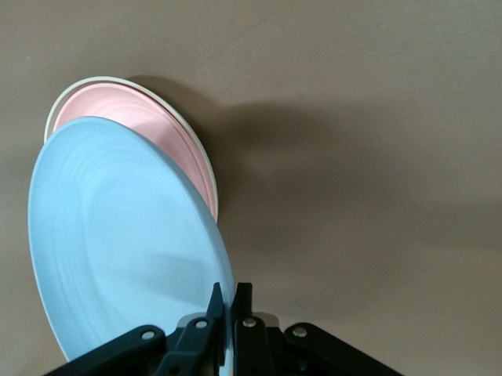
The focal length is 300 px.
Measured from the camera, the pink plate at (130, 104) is 0.266m away.
